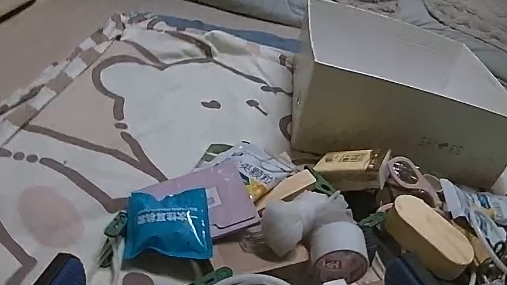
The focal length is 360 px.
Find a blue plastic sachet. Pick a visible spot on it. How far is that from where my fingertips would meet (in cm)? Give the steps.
Where the fingertips would meet: pixel (231, 248), depth ~ 13.1 cm
Blue plastic sachet: pixel (171, 224), depth ~ 25.6 cm
Ahead = object depth - fingertip depth = 25.6 - 13.1 = 12.5 cm
Right of the fingertips ~ -4.4 cm
Down from the fingertips ~ 1.6 cm
Total distance = sqrt(ahead**2 + right**2 + down**2) = sqrt(12.5**2 + (-4.4)**2 + 1.6**2) = 13.3 cm
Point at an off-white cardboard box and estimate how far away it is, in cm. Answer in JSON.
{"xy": [377, 79], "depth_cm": 34.6}
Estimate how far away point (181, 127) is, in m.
0.401
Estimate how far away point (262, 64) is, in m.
0.574
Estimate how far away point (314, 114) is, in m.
0.387
